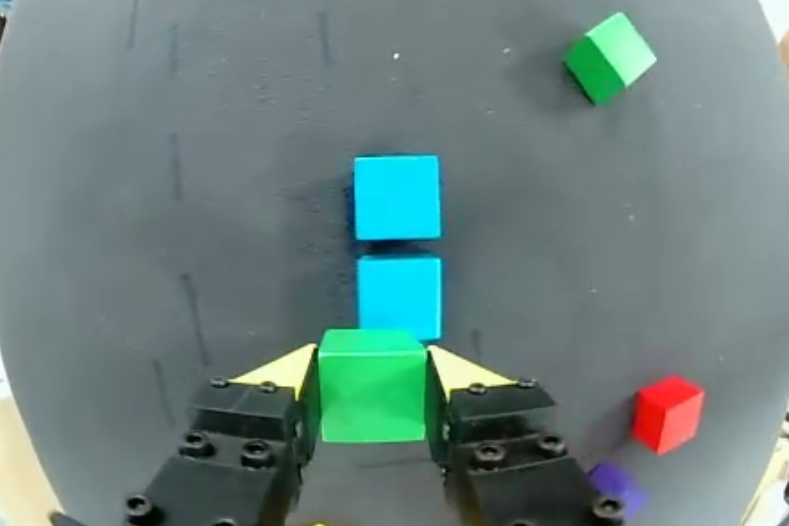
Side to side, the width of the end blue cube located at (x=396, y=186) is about 3 centimeters.
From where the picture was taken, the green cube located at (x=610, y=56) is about 13 centimeters away.
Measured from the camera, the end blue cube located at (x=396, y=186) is 13 centimeters away.
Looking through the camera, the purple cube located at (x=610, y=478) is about 14 centimeters away.
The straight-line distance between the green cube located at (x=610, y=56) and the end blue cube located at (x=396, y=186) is 11 centimeters.
